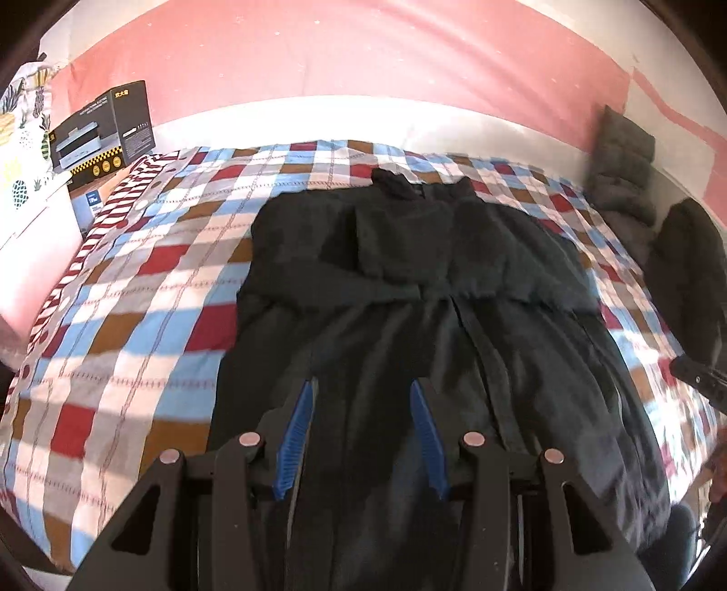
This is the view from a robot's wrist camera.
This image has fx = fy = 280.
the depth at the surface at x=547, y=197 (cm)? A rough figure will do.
About 65 centimetres from the camera.

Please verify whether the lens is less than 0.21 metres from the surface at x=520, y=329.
No.

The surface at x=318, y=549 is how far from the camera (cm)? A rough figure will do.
Its depth is about 14 centimetres.

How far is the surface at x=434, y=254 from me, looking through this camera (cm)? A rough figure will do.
30 centimetres.

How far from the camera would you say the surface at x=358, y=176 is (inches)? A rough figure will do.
Looks like 22 inches.

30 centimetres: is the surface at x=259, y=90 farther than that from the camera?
Yes.

